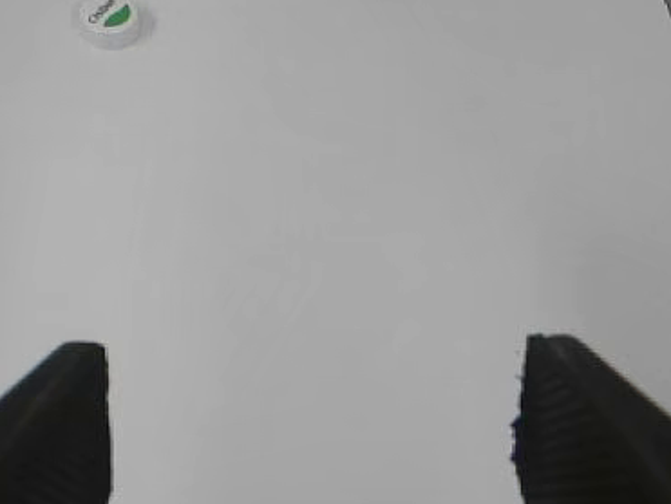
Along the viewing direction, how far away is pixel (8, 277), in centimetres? 38.6 centimetres.
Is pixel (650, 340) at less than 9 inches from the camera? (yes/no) No.
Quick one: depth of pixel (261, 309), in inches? 15.6 inches.
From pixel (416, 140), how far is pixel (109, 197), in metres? 0.162 metres.
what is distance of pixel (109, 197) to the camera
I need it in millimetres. 417 millimetres.
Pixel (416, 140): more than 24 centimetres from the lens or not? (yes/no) Yes.
